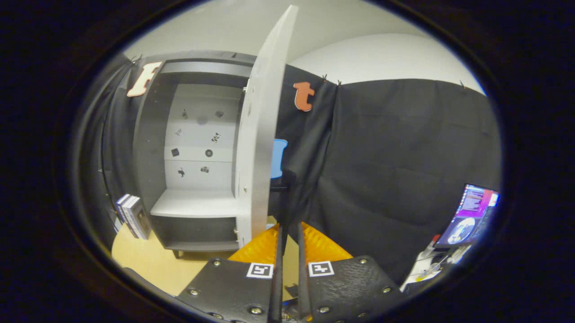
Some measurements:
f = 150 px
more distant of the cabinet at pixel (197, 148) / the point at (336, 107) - The point at (336, 107).
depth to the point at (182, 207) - 0.43 meters.
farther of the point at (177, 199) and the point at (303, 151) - The point at (303, 151).
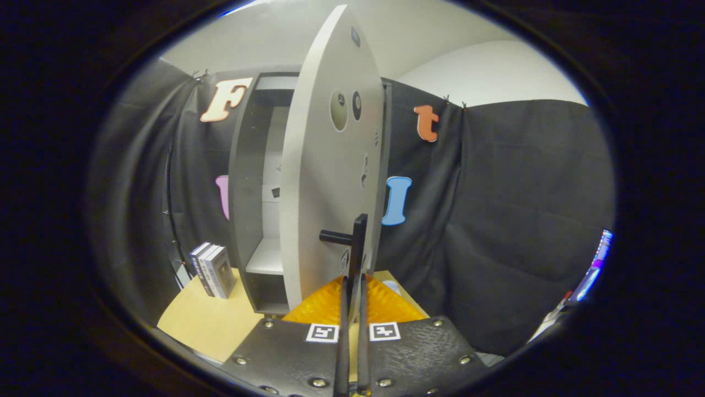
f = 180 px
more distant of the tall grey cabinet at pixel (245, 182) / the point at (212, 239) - The point at (212, 239).
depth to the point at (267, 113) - 0.51 meters.
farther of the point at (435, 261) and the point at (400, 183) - The point at (435, 261).
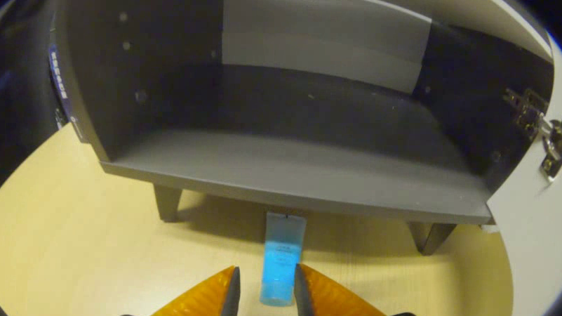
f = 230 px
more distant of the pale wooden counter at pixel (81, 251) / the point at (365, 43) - The point at (365, 43).
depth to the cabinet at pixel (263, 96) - 0.25 meters.
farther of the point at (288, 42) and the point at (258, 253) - The point at (288, 42).
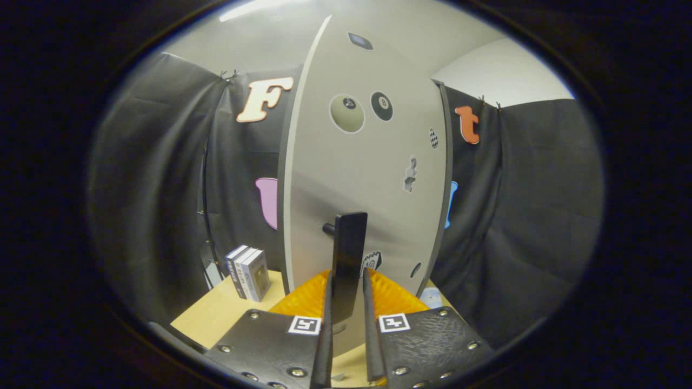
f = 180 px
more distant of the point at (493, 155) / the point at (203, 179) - The point at (493, 155).
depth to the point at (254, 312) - 0.06 meters.
